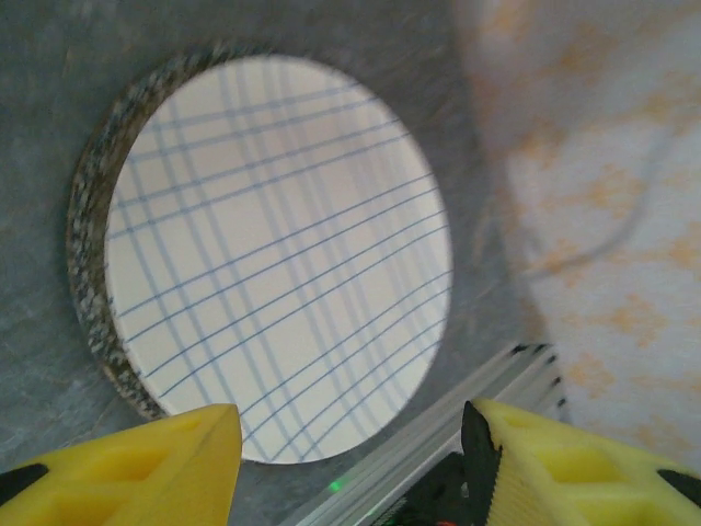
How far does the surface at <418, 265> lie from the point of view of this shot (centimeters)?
35.6 centimeters
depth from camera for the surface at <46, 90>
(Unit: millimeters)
216 millimeters
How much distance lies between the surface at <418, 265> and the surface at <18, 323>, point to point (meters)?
0.267 meters
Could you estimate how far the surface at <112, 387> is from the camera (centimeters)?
22.7 centimeters
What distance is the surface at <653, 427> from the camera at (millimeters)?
482 millimeters
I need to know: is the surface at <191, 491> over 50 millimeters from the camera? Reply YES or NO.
YES
